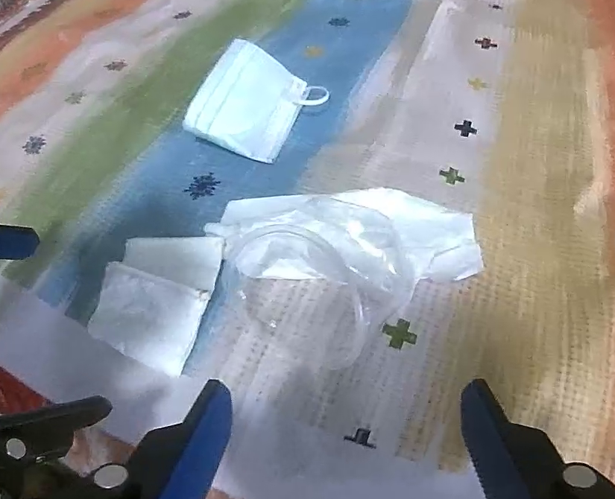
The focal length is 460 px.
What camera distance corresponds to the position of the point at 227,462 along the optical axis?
186 millimetres

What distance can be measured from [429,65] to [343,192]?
0.161m

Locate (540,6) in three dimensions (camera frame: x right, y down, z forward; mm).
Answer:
(255, -280, 416)

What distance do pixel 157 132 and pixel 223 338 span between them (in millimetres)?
183

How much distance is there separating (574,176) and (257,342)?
231 mm

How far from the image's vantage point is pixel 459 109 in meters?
0.315

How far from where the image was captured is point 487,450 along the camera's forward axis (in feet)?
0.303

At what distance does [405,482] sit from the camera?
0.557 feet

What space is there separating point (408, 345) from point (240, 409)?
0.083 m

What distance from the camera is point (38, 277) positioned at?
25.0 centimetres

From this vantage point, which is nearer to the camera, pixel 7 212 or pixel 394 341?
pixel 394 341

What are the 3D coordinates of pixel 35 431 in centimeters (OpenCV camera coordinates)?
(-9.2, 5.9, 12.5)

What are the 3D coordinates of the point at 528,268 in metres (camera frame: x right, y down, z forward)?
(0.120, 0.009, 0.228)

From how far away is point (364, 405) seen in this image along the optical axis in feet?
0.627

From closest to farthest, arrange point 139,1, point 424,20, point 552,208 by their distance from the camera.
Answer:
point 552,208
point 424,20
point 139,1

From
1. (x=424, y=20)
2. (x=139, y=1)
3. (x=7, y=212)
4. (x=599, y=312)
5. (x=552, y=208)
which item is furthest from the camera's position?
(x=139, y=1)

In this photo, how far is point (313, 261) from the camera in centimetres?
23.1

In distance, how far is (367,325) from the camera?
21.4 centimetres

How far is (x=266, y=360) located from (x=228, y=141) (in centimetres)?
15.0

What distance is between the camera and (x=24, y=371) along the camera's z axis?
21.7cm

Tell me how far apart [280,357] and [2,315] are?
0.180 meters

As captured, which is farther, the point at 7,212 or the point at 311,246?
the point at 7,212

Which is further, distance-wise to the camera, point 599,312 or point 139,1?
point 139,1
